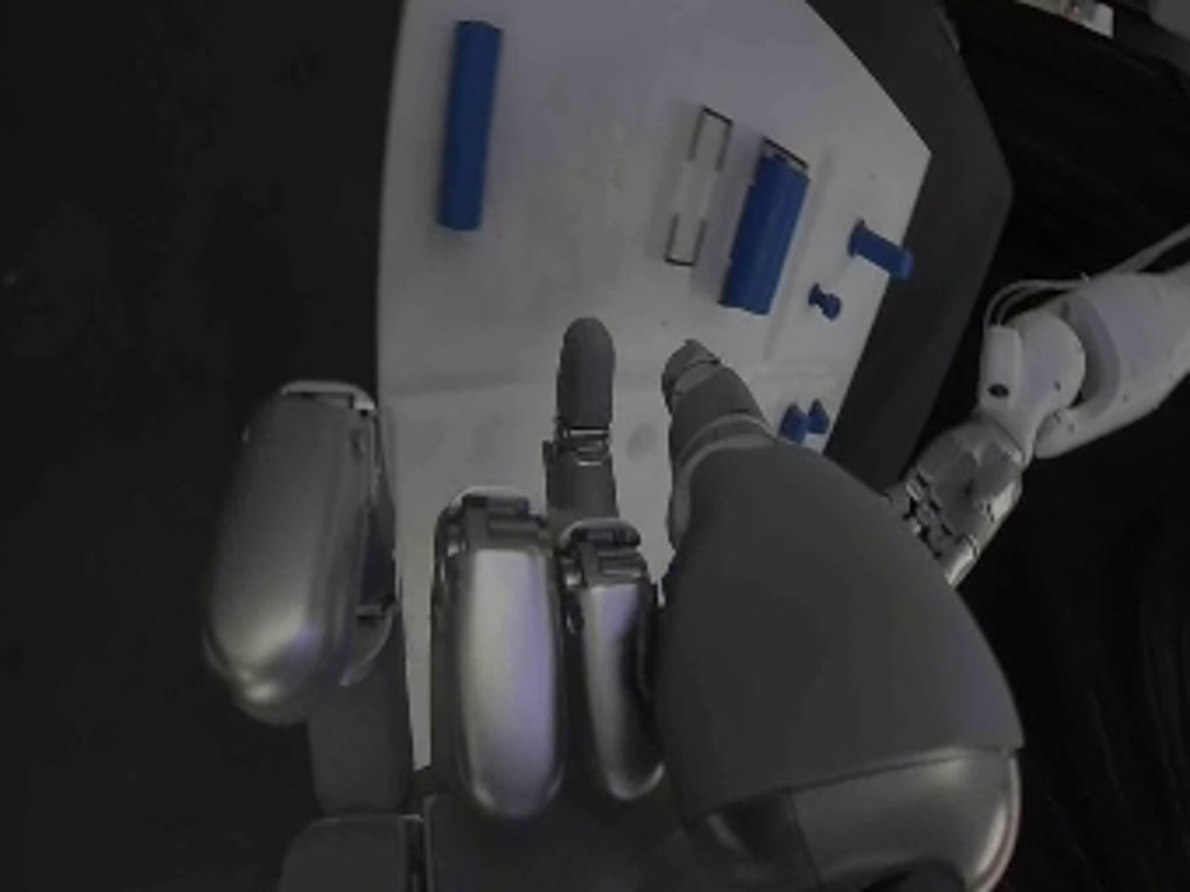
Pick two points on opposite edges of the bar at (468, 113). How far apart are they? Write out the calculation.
Actual size ≈ 5.2 cm
Edges: (455, 232), (479, 23)
Apparent size = √((479 − 455)² + (232 − 23)²) = 210 px
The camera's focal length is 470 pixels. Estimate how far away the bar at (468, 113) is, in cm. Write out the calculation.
Distance from the camera = focal length × actual size ÷ apparent size = 470 × 5.2 ÷ 210 = 11.6 cm
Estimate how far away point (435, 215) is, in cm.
13.9
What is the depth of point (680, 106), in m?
0.18
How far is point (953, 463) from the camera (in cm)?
38.5
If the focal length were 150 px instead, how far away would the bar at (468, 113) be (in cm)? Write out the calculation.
Distance from the camera = focal length × actual size ÷ apparent size = 150 × 5.2 ÷ 210 = 3.7 cm
